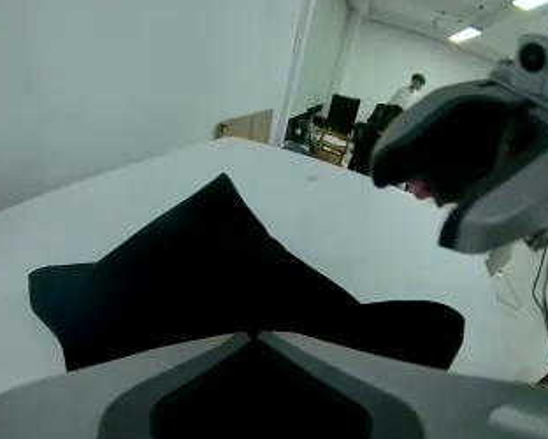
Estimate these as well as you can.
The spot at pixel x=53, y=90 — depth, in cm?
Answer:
32.4 cm
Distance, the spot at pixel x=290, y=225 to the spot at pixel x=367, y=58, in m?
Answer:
4.930 m
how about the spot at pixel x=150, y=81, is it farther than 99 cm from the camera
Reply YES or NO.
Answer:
NO
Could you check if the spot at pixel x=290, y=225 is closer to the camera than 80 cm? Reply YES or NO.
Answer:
YES
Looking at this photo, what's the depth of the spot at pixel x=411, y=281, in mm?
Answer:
308 mm
